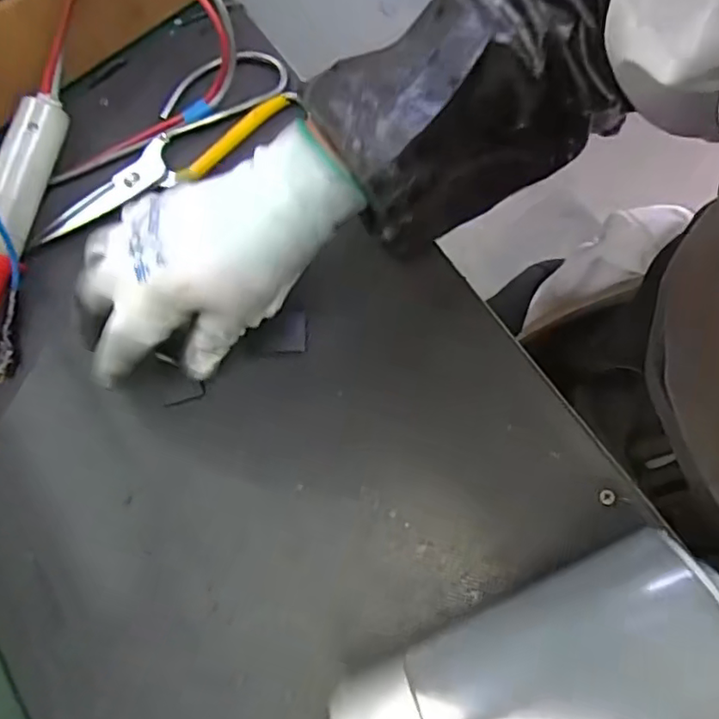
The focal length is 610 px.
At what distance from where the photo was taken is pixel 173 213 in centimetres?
29.9

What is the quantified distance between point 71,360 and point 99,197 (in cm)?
11.0

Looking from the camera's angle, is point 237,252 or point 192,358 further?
point 192,358

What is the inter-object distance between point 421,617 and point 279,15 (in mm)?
1856

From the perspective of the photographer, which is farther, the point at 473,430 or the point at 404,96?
the point at 473,430

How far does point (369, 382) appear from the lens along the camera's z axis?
0.357 meters

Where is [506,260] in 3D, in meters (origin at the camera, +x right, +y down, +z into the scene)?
(0.260, -0.176, 1.085)

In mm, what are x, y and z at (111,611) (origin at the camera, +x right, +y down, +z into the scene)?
(-138, 140, 341)

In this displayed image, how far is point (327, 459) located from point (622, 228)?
0.817ft

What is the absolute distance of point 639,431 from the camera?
1.082 ft

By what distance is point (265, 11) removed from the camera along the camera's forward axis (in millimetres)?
1746

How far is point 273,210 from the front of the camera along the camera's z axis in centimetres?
28.0

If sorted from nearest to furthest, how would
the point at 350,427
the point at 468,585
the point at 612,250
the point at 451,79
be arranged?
the point at 451,79, the point at 468,585, the point at 350,427, the point at 612,250

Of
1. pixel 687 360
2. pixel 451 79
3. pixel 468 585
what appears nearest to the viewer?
pixel 687 360

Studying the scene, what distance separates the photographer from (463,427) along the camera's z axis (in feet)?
1.137

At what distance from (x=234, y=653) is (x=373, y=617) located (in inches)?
3.06

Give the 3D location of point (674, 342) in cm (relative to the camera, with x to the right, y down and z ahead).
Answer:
(13.8, -0.7, 26.8)

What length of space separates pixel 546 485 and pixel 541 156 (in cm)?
18.0

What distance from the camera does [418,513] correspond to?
33.7cm

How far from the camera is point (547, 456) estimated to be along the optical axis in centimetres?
33.6

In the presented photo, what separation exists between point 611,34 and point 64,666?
413 mm

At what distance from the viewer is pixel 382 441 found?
1.149ft

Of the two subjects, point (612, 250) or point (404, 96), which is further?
point (612, 250)
